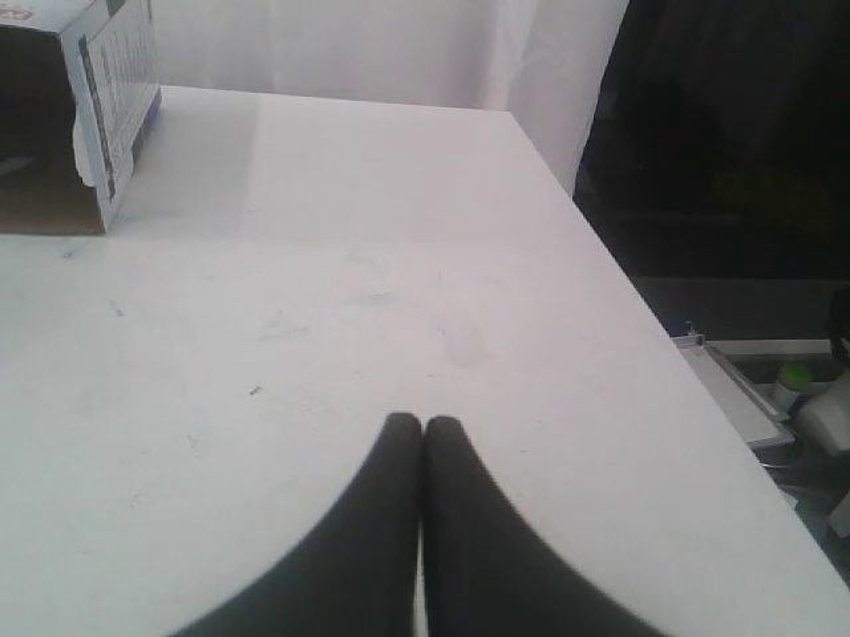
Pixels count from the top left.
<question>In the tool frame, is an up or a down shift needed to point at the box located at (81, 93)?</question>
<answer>Up.</answer>
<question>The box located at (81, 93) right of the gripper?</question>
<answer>No.</answer>
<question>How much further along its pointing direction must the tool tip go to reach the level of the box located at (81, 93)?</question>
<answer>317mm.</answer>
